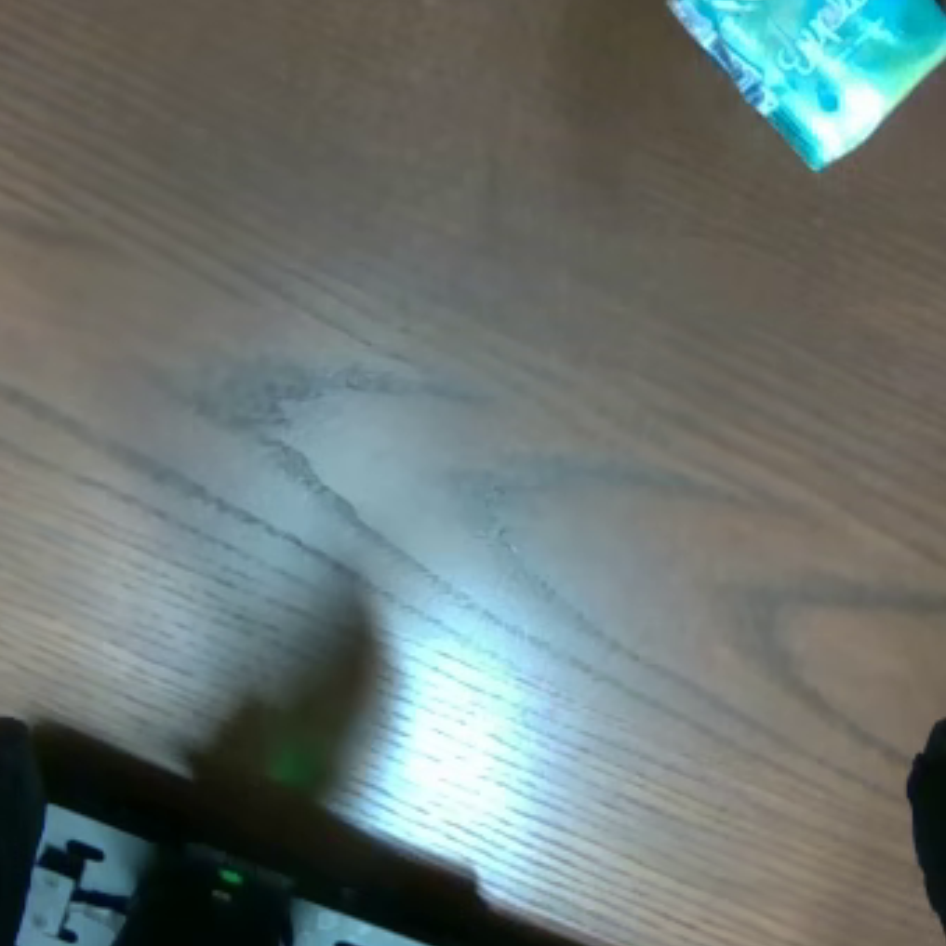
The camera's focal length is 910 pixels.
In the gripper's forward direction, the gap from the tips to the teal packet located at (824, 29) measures nine inches.
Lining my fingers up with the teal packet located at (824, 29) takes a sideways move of four inches to the right.
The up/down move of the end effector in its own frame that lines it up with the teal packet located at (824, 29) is three inches up.
